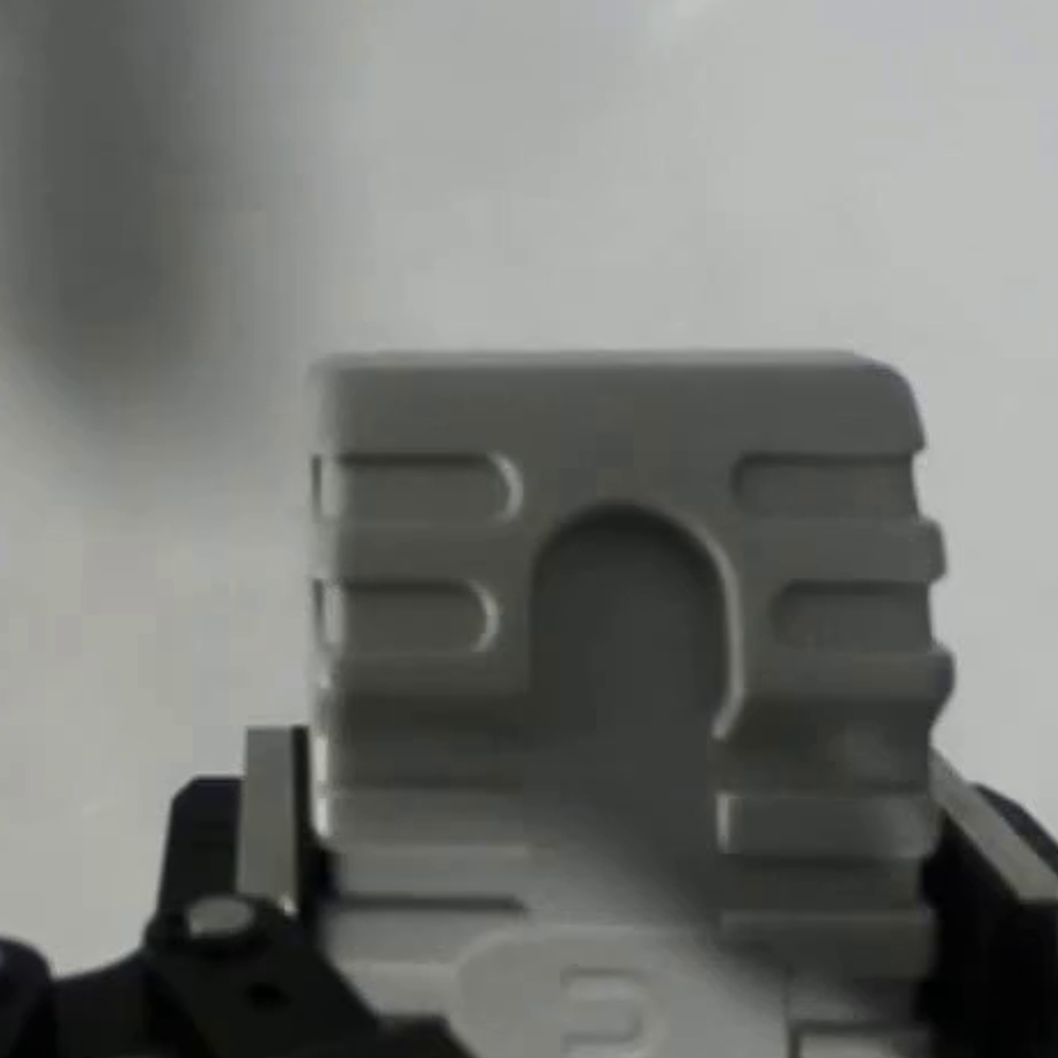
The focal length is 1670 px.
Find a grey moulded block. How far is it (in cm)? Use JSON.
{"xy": [634, 675], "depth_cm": 14.7}
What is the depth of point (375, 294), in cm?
37.1
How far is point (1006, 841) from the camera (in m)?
0.15
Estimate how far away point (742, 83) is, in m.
0.37
